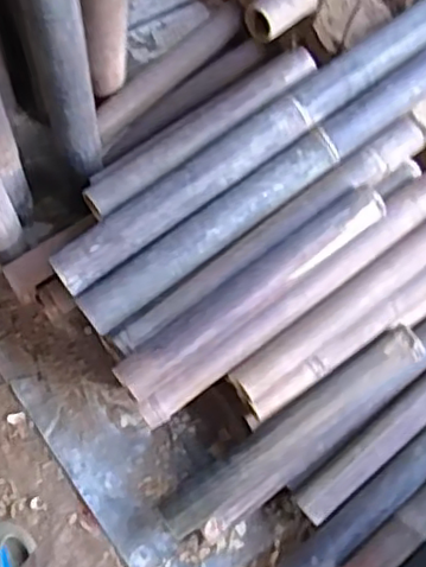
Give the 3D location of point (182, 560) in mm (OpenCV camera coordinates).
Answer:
(-51, 452, 1246)

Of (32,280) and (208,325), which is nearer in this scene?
(208,325)

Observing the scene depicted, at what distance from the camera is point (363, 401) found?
120.3 cm

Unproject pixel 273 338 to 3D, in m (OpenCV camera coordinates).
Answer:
(0.092, 0.083, 1.147)

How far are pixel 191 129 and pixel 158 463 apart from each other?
22.13 inches

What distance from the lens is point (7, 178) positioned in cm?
120.3

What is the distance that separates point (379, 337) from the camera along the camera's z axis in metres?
1.218

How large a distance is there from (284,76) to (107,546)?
0.821 m

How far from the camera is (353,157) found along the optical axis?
1.201 meters

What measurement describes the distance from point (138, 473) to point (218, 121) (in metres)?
0.602

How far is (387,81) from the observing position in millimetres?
1221

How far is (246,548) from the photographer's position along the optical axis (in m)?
1.271

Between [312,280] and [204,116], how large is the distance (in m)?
0.318

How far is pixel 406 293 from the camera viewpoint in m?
1.215

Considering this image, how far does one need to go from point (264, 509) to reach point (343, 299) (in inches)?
15.43

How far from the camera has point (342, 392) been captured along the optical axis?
3.877 ft

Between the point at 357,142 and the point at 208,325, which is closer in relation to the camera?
the point at 208,325

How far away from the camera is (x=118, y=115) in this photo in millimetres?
1333

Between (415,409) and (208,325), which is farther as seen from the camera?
(415,409)

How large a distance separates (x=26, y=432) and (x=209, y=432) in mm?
311

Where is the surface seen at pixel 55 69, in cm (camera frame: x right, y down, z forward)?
(-21.3, -28.9, 99.6)
